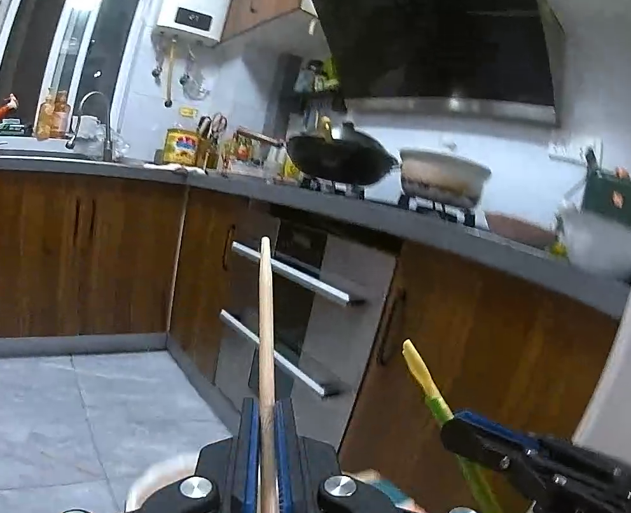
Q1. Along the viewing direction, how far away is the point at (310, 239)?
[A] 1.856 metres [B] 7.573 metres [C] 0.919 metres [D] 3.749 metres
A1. C

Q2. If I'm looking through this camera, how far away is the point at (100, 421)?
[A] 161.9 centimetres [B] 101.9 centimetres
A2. B

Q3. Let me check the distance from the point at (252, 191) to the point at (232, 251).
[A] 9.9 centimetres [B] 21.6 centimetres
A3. B

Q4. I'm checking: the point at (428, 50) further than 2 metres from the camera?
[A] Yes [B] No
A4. B

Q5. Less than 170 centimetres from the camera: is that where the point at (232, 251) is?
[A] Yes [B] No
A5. A

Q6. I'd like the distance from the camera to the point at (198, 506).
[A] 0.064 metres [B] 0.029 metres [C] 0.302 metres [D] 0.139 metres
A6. A

